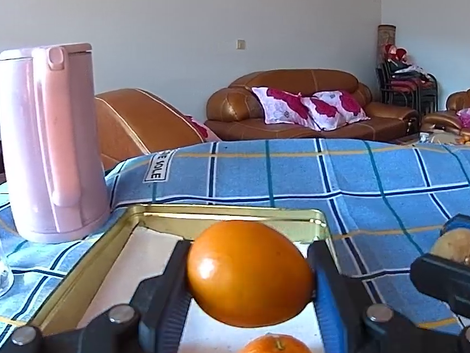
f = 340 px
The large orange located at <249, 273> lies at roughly 9.3 centimeters from the camera.
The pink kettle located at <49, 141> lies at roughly 27.7 centimeters from the camera.
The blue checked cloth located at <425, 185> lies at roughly 44.3 centimeters from the camera.
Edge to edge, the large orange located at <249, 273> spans 3.9 centimeters.
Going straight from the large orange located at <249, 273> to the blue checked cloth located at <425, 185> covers 43.3 centimeters.
